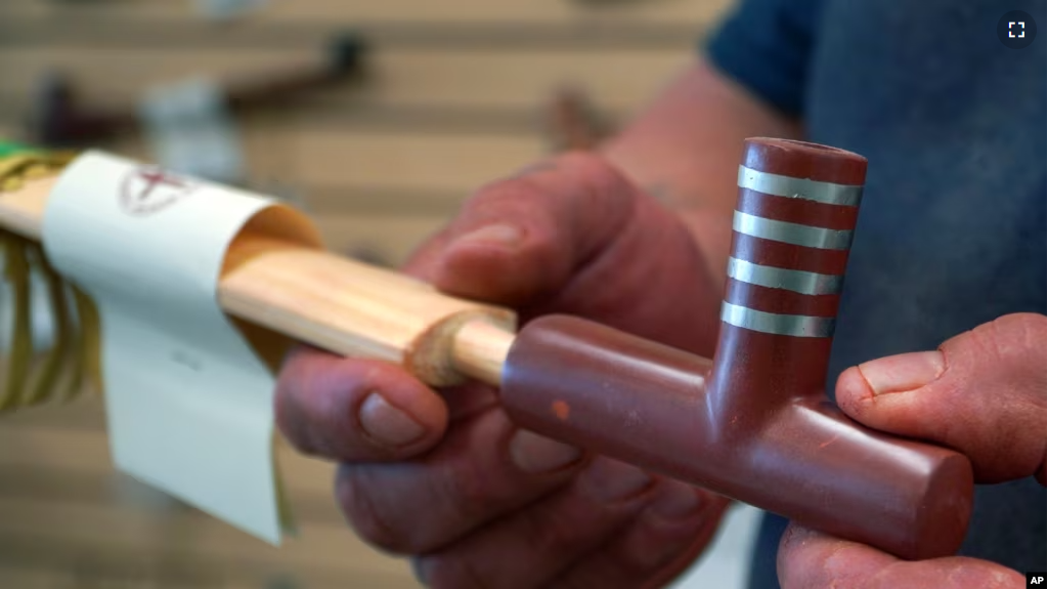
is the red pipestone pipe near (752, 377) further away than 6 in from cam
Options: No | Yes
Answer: Yes
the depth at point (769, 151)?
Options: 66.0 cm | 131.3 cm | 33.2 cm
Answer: 33.2 cm
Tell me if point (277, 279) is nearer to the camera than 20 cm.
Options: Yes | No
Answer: No
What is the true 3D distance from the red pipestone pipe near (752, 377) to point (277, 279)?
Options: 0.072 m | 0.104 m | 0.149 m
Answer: 0.149 m
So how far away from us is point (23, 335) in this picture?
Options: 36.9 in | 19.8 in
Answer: 19.8 in
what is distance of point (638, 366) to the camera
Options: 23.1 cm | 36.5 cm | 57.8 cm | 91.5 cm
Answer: 36.5 cm
